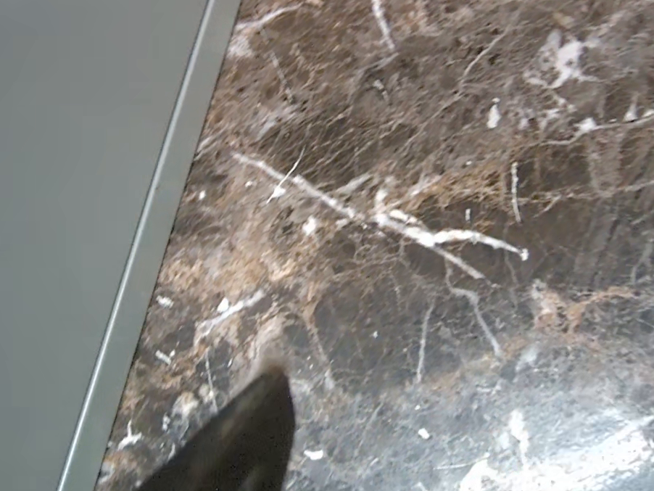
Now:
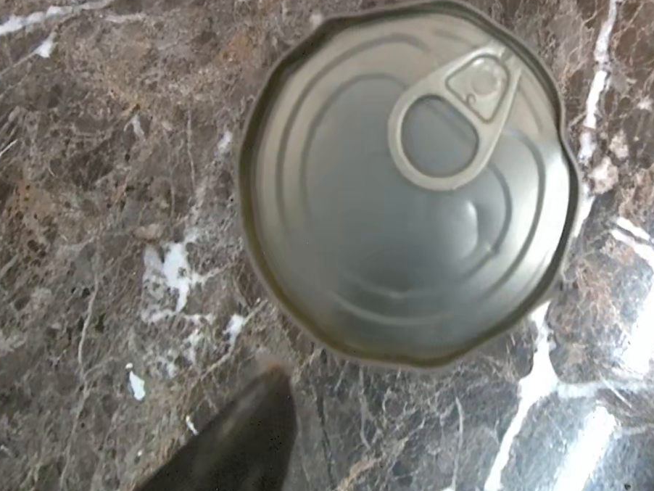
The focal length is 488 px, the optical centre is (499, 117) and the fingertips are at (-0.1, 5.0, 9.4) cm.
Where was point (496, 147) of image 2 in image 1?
out of view
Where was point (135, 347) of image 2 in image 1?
[507, 91]
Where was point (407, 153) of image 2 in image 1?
out of view
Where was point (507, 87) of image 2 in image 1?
out of view
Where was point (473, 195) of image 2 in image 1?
out of view
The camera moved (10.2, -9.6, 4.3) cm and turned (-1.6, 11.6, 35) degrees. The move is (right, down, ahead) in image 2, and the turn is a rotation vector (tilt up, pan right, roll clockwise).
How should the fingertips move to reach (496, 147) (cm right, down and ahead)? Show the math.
In image 1: out of view, so can't triangulate
Estimated depth ≈ 10.2 cm
Right of the camera = (x − centre x) × depth / focal length = (496 − 499) × 10.2 / 488 = -0.1 cm
Down from the camera = (y − centre y) × depth / focal length = (147 − 117) × 10.2 / 488 = 0.6 cm
Offset = (right, down, depth) − fingertips = (-0.1, 0.6, 10.2) − (-0.1, 5.0, 9.4) = (0.0, -4.4, 0.8) cm
If I closed now, would that point be between the fingertips? no
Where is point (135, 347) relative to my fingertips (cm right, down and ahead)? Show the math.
In image 1: (507, 91)
Lens distortion: small
Without the rotation = (507, 91) rotated by (1.6, -11.6, -35) degrees = (392, 107)
Parallax in x = 392 − 135 = 257 px
Pixels from centre = 392 − 499 = -107 px
Depth = (focal length × move right − pixels from centre × move ahead) / parallax = (488 × 10.2 − (-107) × 4.3) / 257 = (4977.6 − (-460.1)) / 257 = 5437.7 / 257 = 21.2 cm
Right of the camera ≈ -15.9 cm
Down from the camera ≈ 9.4 cm
Offset = (right, down, depth) − fingertips = (-15.9, 9.4, 21.2) − (-0.1, 5.0, 9.4) = (-15.8, 4.4, 11.8) cm
If I closed now, would that point be between the fingertips? no
